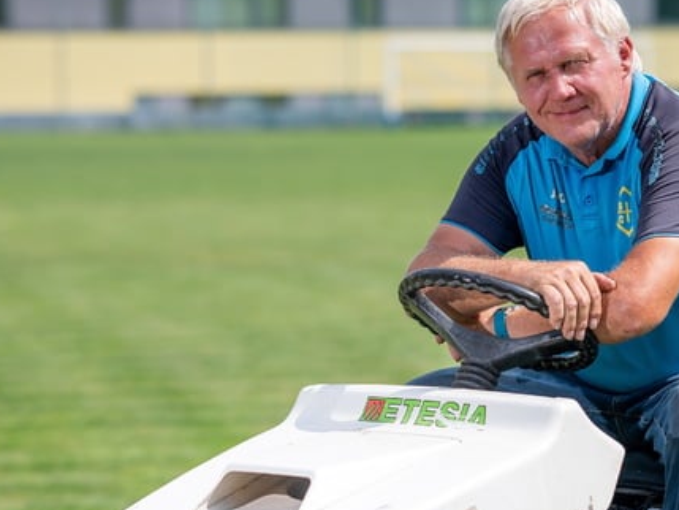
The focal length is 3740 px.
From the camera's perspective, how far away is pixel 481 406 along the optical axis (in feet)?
20.2

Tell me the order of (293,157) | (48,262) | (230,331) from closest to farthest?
(230,331) → (48,262) → (293,157)

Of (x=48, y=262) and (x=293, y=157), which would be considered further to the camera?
(x=293, y=157)

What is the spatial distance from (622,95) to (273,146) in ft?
222

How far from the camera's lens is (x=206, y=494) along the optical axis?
19.6 ft

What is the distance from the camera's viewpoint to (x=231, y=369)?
787 inches

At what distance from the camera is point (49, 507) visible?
13420mm

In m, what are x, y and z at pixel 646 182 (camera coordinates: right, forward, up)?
(0.58, 7.07, 0.14)

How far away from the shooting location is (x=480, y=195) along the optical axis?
7805 mm

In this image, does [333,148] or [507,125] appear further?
[333,148]

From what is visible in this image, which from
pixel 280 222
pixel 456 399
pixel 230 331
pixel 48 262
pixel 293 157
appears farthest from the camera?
pixel 293 157

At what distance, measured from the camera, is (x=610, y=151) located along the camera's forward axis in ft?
23.8

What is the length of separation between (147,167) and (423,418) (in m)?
55.0

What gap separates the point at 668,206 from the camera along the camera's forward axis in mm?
6862

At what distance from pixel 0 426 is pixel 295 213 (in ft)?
82.5

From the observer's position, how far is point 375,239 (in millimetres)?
34907

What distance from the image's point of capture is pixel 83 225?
3982 cm

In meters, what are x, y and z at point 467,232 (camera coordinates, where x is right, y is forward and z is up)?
(0.27, 7.79, 0.05)

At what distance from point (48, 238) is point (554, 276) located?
101 feet

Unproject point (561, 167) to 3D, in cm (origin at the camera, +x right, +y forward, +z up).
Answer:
(44, 743, 17)

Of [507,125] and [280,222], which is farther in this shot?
[280,222]

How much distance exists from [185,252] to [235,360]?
43.5 feet

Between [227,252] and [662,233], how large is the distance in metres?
27.0
